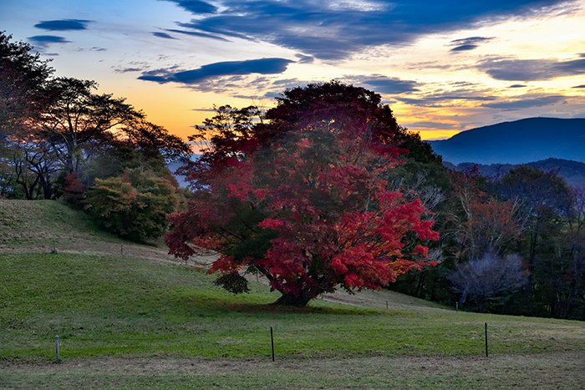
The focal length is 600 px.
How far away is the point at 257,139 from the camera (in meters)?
30.3

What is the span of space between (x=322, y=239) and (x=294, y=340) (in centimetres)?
694

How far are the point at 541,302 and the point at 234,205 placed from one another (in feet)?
137

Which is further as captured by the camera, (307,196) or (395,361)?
(307,196)

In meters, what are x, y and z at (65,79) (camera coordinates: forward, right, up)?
(63.28, -23.80, 12.10)

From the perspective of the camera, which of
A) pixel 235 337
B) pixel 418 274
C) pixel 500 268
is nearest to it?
pixel 235 337

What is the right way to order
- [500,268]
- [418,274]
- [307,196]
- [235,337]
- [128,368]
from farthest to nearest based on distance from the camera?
[418,274]
[500,268]
[307,196]
[235,337]
[128,368]

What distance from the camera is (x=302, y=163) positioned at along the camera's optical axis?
2884cm

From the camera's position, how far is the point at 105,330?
24922mm

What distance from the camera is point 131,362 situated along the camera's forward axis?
64.1ft

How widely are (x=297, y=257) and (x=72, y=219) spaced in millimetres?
31592

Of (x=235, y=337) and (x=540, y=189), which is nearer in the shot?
(x=235, y=337)

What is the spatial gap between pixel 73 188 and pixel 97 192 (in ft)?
13.7

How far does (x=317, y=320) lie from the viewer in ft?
87.2

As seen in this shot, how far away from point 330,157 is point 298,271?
18.1 ft

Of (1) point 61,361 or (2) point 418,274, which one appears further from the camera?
(2) point 418,274

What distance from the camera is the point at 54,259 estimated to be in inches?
1486

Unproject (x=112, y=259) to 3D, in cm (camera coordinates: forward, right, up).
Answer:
(4000, -1194, -427)

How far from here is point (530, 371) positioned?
1741 cm

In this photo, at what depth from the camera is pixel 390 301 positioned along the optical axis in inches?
1956

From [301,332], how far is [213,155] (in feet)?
38.7

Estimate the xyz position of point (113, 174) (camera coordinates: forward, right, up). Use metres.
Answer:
(59.16, -17.58, 2.05)

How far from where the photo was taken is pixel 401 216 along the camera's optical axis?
29047mm
